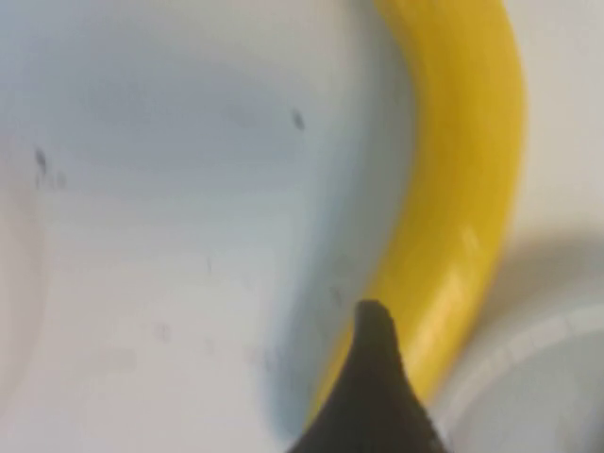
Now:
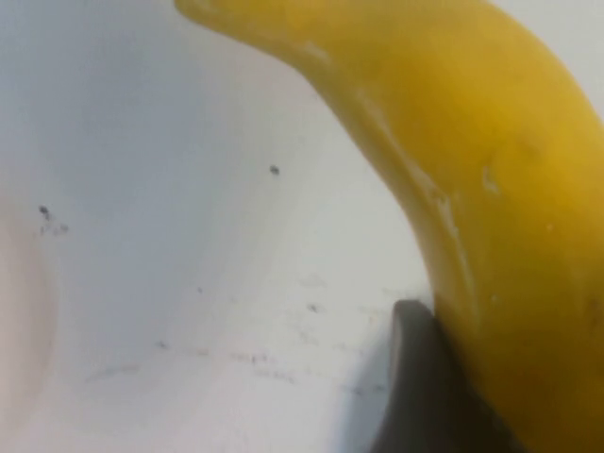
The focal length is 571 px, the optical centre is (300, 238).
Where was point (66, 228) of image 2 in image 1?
[65, 180]
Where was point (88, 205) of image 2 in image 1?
[90, 154]
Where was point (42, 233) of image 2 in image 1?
[39, 184]
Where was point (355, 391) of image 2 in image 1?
hidden
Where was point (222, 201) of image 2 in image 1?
[238, 155]
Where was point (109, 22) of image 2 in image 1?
out of view
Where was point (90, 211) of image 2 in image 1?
[91, 162]
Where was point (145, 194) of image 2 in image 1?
[153, 145]
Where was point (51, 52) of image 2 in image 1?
out of view
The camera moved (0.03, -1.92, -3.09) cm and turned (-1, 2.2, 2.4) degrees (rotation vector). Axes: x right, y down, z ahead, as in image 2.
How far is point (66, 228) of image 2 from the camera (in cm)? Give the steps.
Match in image 1: (65, 180)
Lens distortion: small
With the camera's turn undone = (65, 180) rotated by (1, -2.2, -2.4) degrees = (36, 179)
Disparity in y = 179 - 228 = -49 px
Pixels from centre = 179 - 238 = -59 px
Depth = (focal length · move down - pixels from centre · move ahead) / disparity = (571 · (-1.92) - (-59) · (-3.09)) / (-49) = (-1096.32 - 182.31) / (-49) = -1278.63 / (-49) = 26.1 cm
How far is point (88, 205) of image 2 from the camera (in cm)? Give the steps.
Match in image 1: (90, 154)
Lens distortion: small
With the camera's turn undone = (90, 154) rotated by (1, -2.2, -2.4) degrees = (61, 152)
Disparity in y = 152 - 205 = -53 px
Pixels from centre = 152 - 238 = -86 px
Depth = (focal length · move down - pixels from centre · move ahead) / disparity = (571 · (-1.92) - (-86) · (-3.09)) / (-53) = (-1096.32 - 265.74) / (-53) = -1362.06 / (-53) = 25.7 cm
